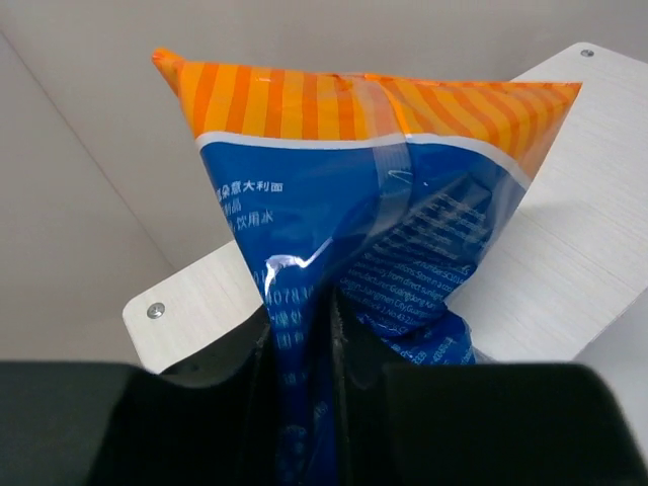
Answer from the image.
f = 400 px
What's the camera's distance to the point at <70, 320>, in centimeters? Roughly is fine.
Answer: About 52 cm.
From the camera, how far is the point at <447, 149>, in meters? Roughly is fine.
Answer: The depth is 0.13 m.
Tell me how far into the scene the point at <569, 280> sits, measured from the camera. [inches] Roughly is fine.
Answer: Its depth is about 10 in.
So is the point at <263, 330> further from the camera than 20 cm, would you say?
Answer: no
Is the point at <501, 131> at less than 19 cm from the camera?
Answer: yes
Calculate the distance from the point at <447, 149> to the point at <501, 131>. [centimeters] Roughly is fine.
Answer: Best guess: 3 cm.
